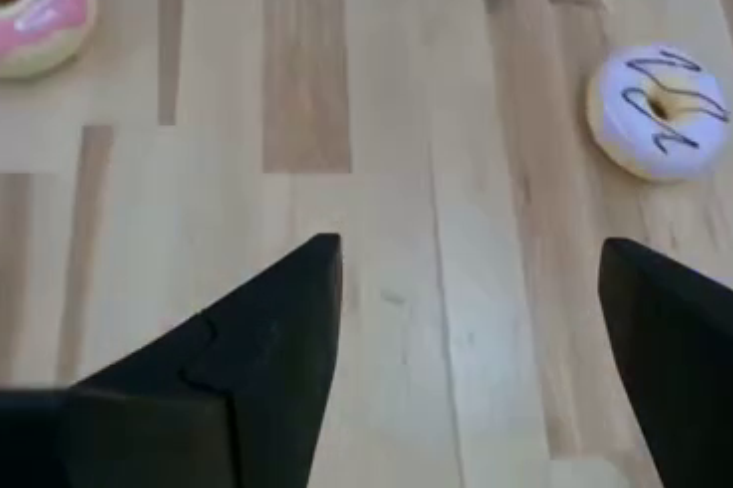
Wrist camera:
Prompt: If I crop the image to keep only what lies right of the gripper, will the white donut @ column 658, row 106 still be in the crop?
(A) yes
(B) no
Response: (A) yes

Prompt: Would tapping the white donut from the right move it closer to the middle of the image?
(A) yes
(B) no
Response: (A) yes

